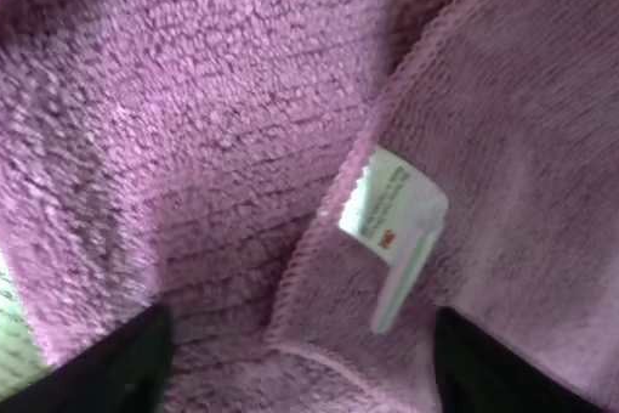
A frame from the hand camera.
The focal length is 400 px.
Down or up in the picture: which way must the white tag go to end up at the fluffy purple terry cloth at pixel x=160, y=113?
up
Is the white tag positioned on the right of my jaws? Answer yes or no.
yes
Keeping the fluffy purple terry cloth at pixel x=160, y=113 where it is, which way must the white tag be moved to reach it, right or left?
left
